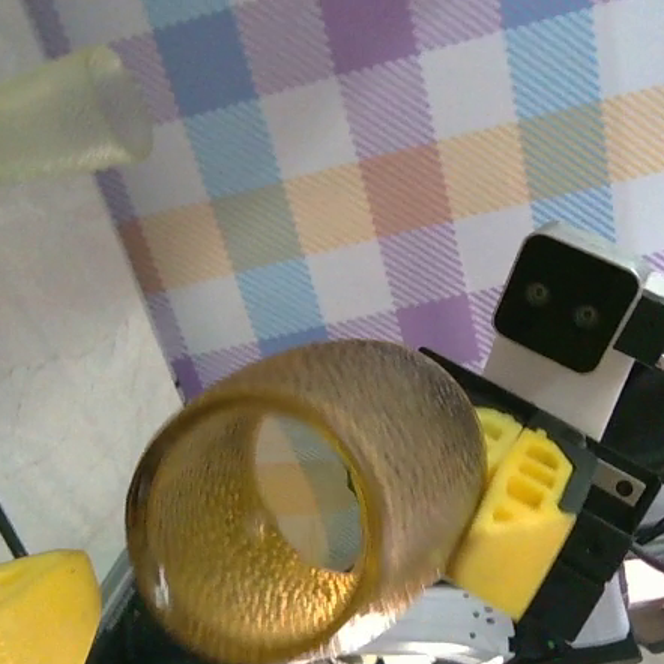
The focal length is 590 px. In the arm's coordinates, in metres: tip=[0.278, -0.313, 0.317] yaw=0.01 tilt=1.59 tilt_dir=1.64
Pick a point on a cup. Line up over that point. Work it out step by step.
Cup: at (292, 507)
Where the gripper would land: (377, 584)
Offset right in the picture ≈ 0.003 m
Offset up in the picture ≈ 0.033 m
Picture right, in the arm's axes = (cos(yaw), sin(yaw)) = (cos(0.01), sin(0.01)) = (1.000, 0.010)
Picture up, in the arm's axes = (-sin(yaw), cos(yaw)) = (-0.010, 1.000)
Move = offset right × picture right + offset up × picture up = 0.003 × (1.000, 0.010) + 0.033 × (-0.010, 1.000) = (0.003, 0.033) m
Target = tip + move = (0.278, -0.313) + (0.003, 0.033) = (0.281, -0.280) m
Length of the move = √(0.003² + 0.033²) = 0.033 m
Lined up before the move (within 0.02 m)? 0.033 ≥ 0.02, so no
